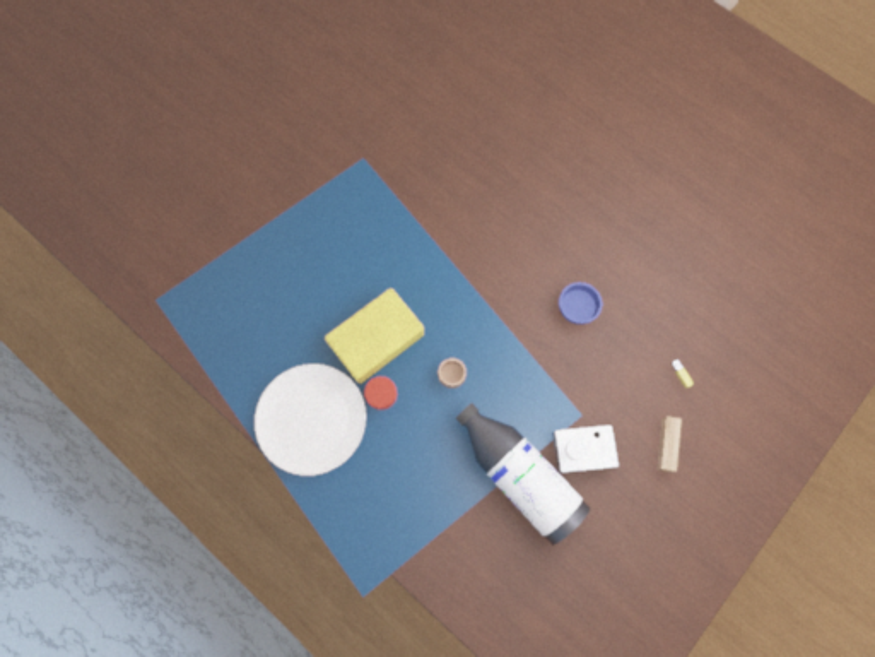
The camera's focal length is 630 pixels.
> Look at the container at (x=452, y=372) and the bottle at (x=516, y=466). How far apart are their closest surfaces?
around 31 millimeters
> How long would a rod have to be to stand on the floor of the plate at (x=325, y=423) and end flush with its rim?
around 8 millimeters
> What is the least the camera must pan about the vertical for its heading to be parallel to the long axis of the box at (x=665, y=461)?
around 11 degrees
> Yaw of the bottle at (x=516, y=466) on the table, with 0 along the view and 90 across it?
around 43 degrees
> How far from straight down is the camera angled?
around 16 degrees
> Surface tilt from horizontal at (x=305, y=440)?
around 0 degrees
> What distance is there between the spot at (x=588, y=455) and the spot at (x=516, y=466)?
around 106 millimeters
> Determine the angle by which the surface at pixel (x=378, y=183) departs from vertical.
around 89 degrees
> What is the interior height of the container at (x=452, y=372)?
around 18 millimeters
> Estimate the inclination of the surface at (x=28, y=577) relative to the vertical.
around 0 degrees
